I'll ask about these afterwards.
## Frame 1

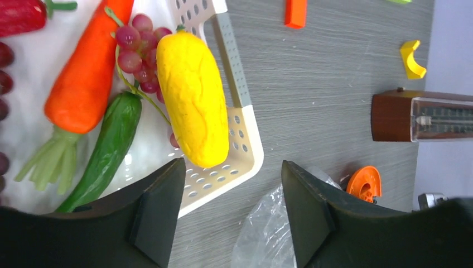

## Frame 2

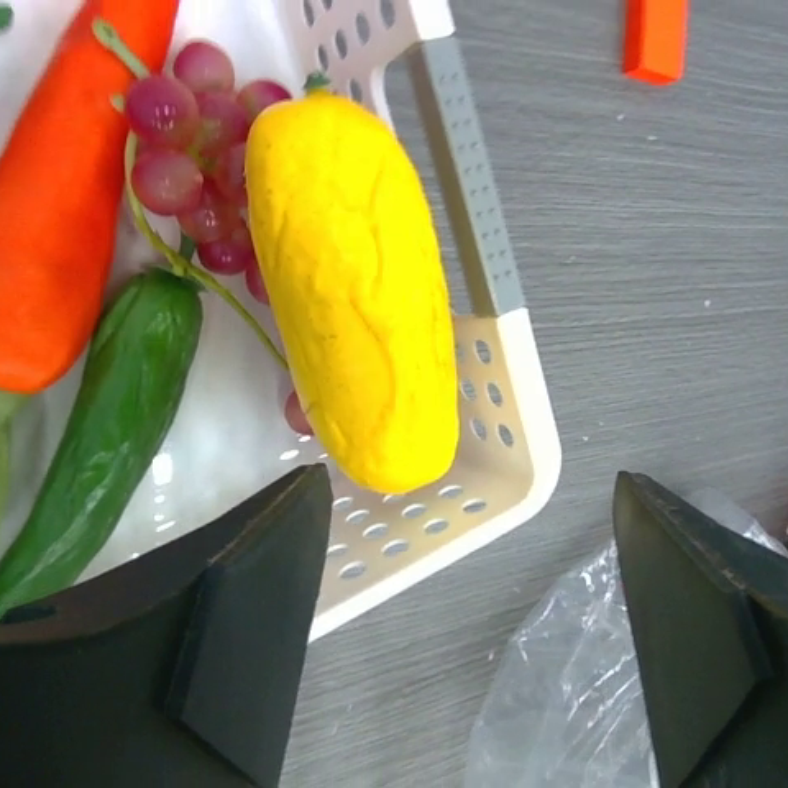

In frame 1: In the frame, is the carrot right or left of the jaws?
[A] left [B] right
A
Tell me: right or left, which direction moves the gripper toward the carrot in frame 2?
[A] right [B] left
B
